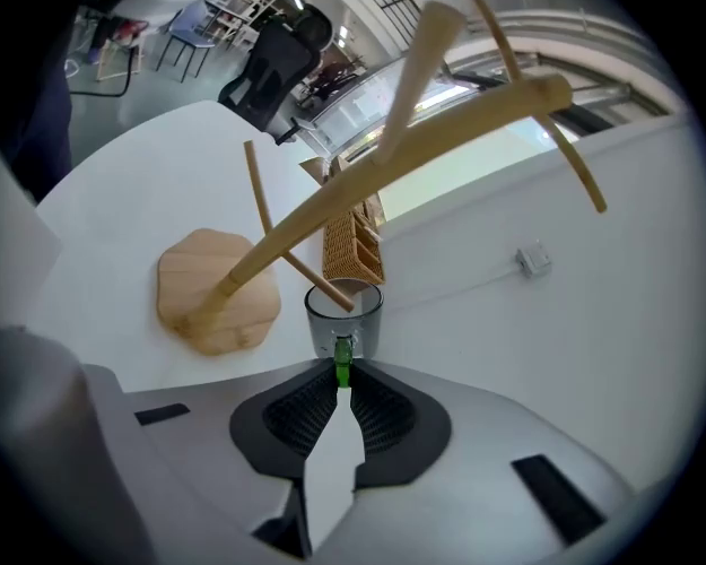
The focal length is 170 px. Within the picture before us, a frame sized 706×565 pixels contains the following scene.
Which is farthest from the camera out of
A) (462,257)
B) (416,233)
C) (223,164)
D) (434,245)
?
(416,233)

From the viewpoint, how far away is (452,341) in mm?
428

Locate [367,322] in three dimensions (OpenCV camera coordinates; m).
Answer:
(0.010, 0.028, 0.117)

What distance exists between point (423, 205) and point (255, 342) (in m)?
0.72

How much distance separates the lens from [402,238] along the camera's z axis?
650 millimetres

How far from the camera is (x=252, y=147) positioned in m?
0.10

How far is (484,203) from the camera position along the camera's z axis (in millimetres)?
489

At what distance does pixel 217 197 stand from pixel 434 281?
1.920 feet

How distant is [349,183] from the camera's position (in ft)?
0.27

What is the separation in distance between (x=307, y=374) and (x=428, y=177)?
1424mm

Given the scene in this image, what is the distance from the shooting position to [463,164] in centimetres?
93.5

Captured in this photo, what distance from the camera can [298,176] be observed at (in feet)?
1.36

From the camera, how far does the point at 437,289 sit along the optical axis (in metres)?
0.51

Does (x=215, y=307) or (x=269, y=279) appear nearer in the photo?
(x=215, y=307)

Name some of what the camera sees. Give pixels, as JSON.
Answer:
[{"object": "cup", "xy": [342, 320]}]

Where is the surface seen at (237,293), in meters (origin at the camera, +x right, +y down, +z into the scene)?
(-0.145, 0.014, 0.189)

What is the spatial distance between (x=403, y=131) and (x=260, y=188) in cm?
10.4

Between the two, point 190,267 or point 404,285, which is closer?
point 190,267
